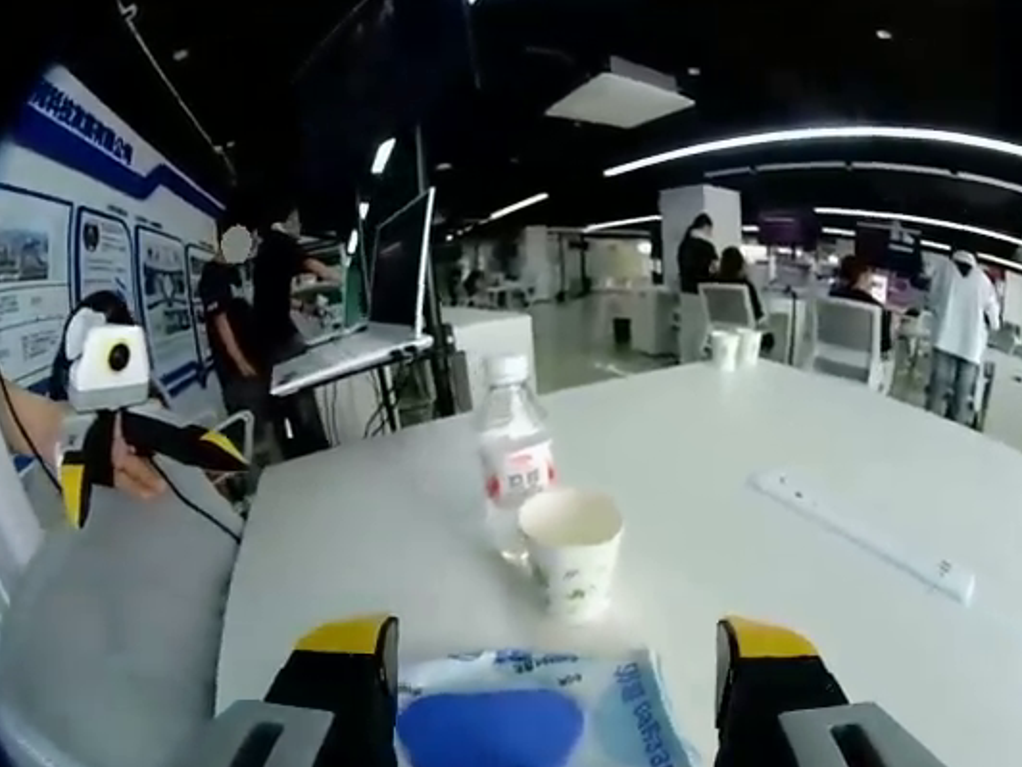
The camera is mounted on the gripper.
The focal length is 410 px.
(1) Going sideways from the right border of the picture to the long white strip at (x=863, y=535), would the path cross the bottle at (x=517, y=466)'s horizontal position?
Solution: no
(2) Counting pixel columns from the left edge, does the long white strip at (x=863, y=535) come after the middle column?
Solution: yes
